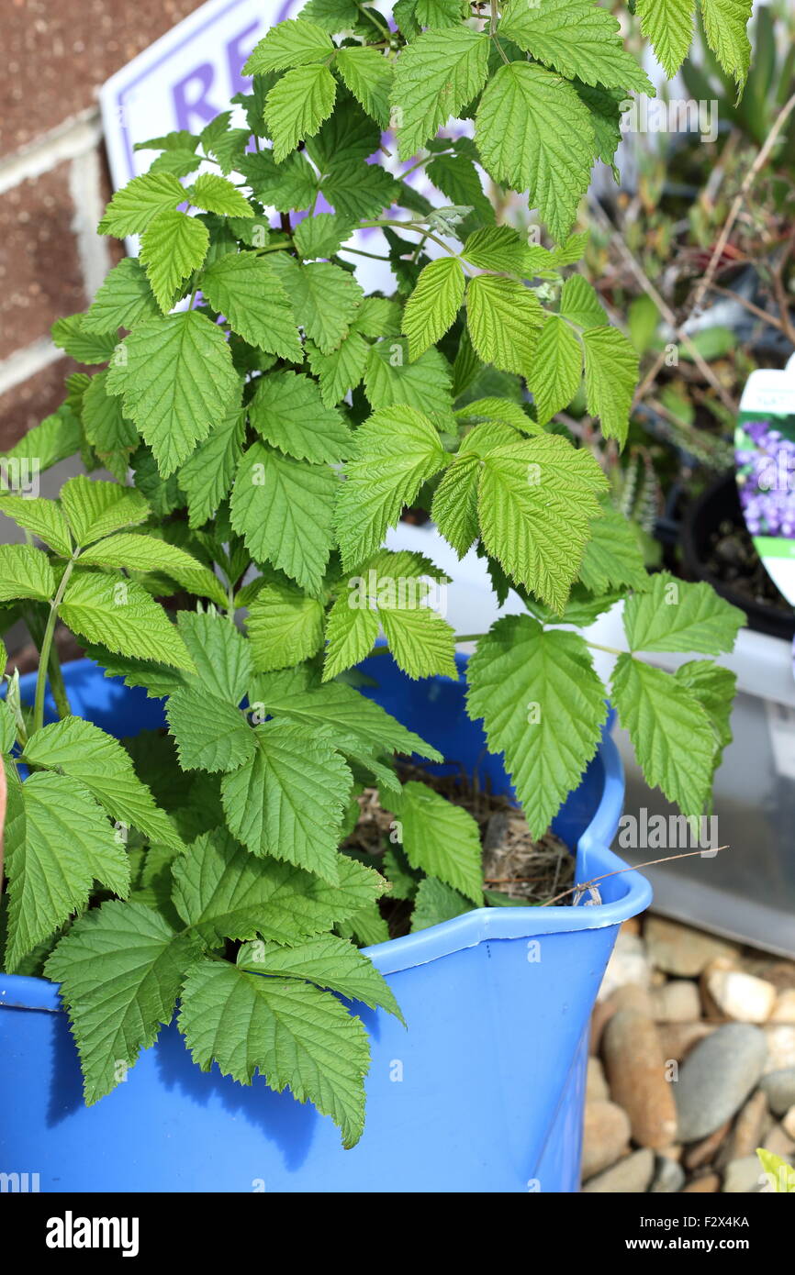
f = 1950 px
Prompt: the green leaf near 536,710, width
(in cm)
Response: Roughly 4.7 centimeters

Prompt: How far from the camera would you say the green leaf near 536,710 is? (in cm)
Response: Roughly 69.5 centimeters

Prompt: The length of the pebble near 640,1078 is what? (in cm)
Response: Roughly 6.9 centimeters

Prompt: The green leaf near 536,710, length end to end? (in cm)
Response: Roughly 7.6 centimeters

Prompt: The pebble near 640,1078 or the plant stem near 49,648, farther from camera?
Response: The pebble

